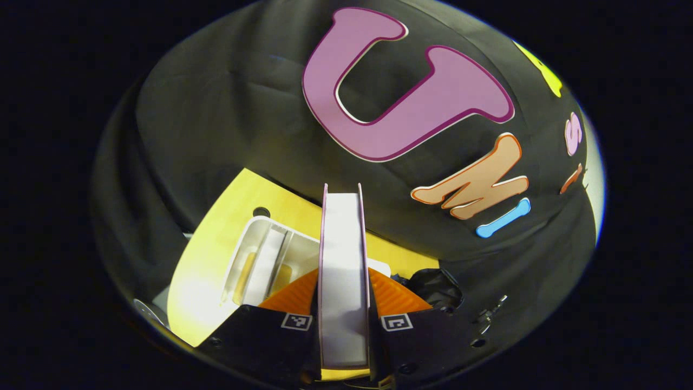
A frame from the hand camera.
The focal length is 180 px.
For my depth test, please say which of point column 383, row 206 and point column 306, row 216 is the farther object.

point column 306, row 216

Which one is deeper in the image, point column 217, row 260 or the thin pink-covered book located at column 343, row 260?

point column 217, row 260

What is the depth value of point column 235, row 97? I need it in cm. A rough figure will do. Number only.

27

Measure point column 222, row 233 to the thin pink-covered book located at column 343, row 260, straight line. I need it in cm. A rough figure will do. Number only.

43

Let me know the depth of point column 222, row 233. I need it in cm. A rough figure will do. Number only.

38

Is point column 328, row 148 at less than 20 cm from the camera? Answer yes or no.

no

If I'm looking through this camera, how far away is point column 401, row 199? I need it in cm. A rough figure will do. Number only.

43

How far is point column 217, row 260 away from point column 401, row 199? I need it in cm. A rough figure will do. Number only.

52

